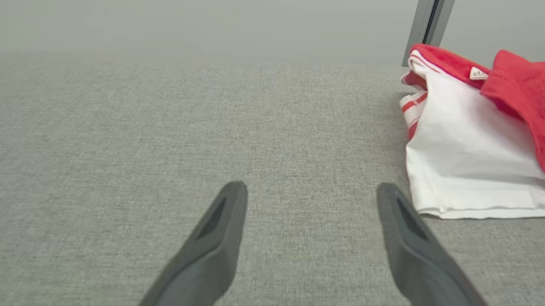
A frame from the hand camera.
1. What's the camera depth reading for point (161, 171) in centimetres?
21.8 centimetres
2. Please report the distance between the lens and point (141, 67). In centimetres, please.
36.0 centimetres
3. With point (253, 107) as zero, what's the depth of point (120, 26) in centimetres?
41.3 centimetres
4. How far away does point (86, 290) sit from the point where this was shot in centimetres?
15.6 centimetres
